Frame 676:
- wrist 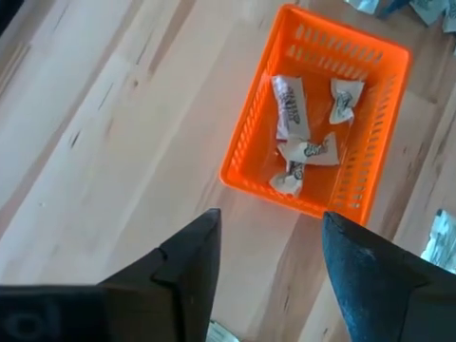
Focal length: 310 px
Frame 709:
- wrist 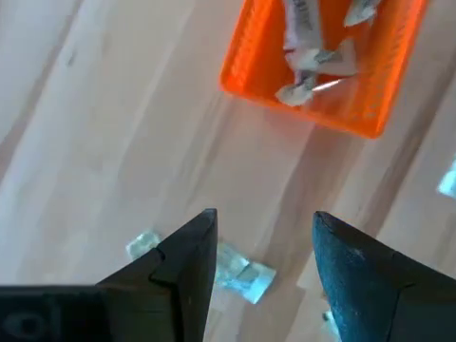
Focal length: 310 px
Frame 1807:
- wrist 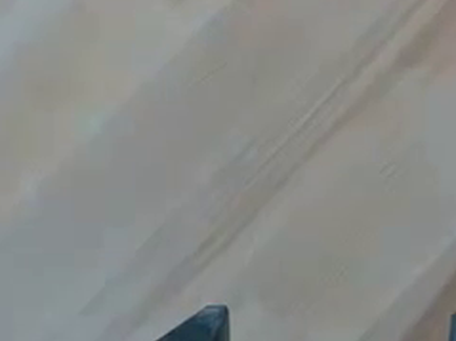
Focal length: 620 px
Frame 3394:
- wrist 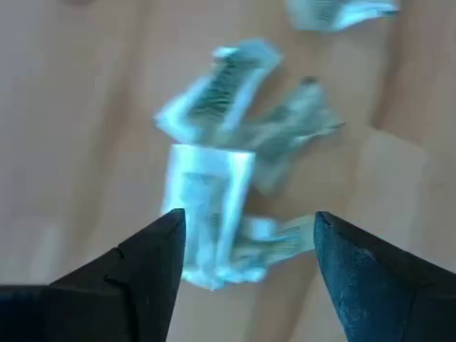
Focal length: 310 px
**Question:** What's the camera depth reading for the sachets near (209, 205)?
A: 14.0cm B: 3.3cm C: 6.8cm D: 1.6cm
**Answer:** A: 14.0cm

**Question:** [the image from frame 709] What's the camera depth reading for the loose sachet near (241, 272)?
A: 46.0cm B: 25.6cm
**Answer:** B: 25.6cm

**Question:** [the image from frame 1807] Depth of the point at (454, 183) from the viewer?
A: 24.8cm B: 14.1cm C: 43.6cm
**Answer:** A: 24.8cm

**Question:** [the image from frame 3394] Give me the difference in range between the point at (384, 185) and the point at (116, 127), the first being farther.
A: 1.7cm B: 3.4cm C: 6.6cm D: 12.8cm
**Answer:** B: 3.4cm

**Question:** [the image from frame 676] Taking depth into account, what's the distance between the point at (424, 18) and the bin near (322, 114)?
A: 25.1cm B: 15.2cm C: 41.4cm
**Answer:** B: 15.2cm

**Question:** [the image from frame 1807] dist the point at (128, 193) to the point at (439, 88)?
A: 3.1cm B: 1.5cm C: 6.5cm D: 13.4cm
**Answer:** D: 13.4cm

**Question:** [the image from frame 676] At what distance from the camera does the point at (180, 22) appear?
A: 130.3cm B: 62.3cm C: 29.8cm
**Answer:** C: 29.8cm

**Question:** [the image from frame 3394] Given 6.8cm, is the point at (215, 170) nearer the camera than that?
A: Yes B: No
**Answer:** B: No

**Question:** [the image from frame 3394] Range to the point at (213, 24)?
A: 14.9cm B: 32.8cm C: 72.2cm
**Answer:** A: 14.9cm

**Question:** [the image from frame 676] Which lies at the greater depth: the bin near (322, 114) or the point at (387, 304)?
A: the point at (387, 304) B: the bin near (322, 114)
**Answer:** B: the bin near (322, 114)

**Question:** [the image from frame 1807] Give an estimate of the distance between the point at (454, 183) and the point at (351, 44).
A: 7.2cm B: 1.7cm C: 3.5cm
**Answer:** A: 7.2cm

